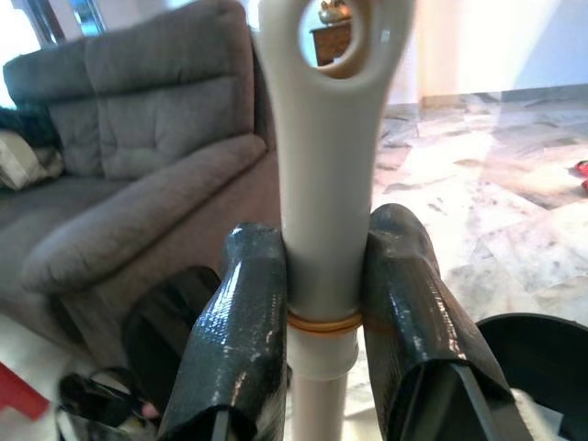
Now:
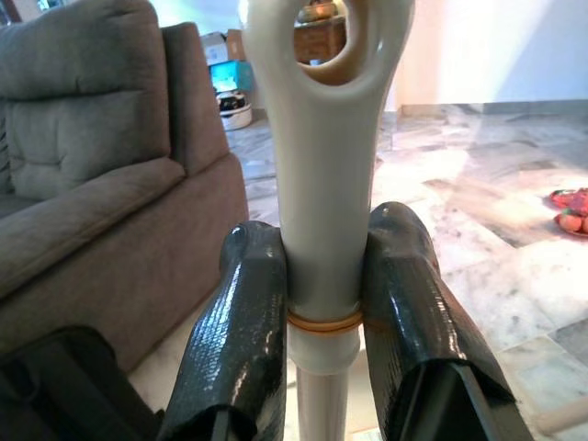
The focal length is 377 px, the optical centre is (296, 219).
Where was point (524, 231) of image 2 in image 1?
[554, 196]
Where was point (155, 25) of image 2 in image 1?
[245, 22]
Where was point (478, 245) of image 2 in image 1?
[514, 210]
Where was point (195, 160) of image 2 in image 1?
[273, 136]
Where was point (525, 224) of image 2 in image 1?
[555, 191]
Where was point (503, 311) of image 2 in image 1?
[545, 258]
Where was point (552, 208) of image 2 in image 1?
[579, 176]
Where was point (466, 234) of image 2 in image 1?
[501, 202]
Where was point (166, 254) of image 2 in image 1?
[257, 214]
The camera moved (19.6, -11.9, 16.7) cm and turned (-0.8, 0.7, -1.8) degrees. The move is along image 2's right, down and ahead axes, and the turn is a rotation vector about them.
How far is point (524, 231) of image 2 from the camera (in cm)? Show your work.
Same point in image 1: (554, 196)
Lens distortion: small
Corrected for the turn = (554, 196) rotated by (0.8, -0.7, 1.8) degrees = (548, 199)
Shift in y = 199 − 231 = -32 px
Pixels from centre = 199 − 219 = -20 px
Depth = (focal length × move down − pixels from centre × move ahead) ÷ shift = (377 × (-11.9) − (-20) × 16.7) ÷ (-32) = (-4486.3 − (-334)) ÷ (-32) = -4152.3 ÷ (-32) = 129.8 cm
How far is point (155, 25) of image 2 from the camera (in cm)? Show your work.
Same point in image 1: (245, 22)
Lens distortion: small
Corrected for the turn = (245, 22) rotated by (0.8, -0.7, 1.8) degrees = (246, 13)
Shift in x = 246 − 155 = 91 px
Pixels from centre = 246 − 296 = -50 px
Depth = (focal length × move right − pixels from centre × move ahead) ÷ shift = (377 × 19.6 − (-50) × 16.7) ÷ 91 = (7389.2 − (-835)) ÷ 91 = 8224.2 ÷ 91 = 90.4 cm
